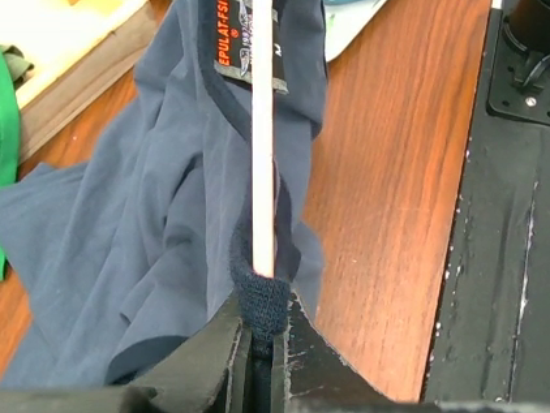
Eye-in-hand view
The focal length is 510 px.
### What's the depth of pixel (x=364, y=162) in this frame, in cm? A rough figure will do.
44

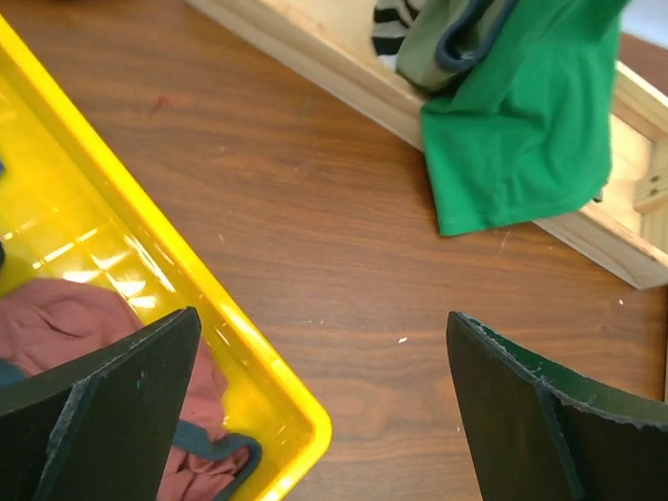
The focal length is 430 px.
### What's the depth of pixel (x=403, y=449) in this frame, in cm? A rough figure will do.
34

